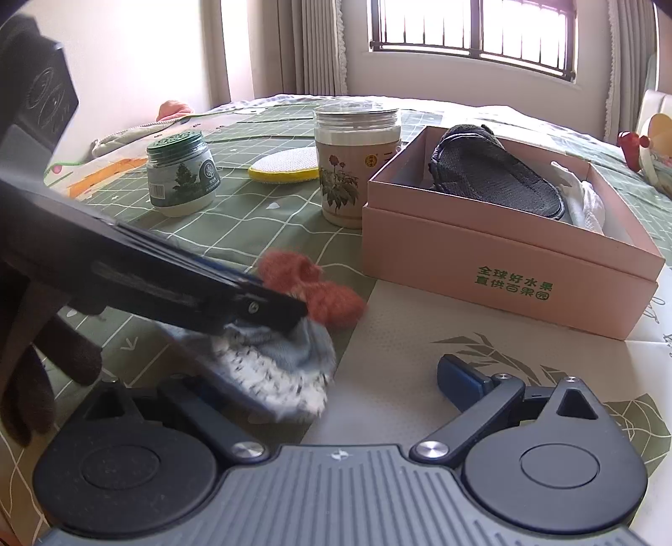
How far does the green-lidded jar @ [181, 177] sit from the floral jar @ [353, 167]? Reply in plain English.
Straight-line distance, the floral jar @ [353, 167] to the green-lidded jar @ [181, 177]: 17.7 cm.
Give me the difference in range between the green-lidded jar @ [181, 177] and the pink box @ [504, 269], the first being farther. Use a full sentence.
Subtracting the depth of the pink box @ [504, 269] from that of the green-lidded jar @ [181, 177] gives 11.3 cm.
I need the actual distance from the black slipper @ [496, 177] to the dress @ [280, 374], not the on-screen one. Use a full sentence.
The distance of the black slipper @ [496, 177] from the dress @ [280, 374] is about 21.2 cm.
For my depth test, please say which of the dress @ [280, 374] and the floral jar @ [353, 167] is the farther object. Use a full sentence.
For the dress @ [280, 374] versus the floral jar @ [353, 167], the deeper object is the floral jar.
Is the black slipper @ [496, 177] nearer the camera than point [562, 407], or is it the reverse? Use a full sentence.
Looking at the black slipper @ [496, 177] and point [562, 407], what sits nearer the lens is point [562, 407].
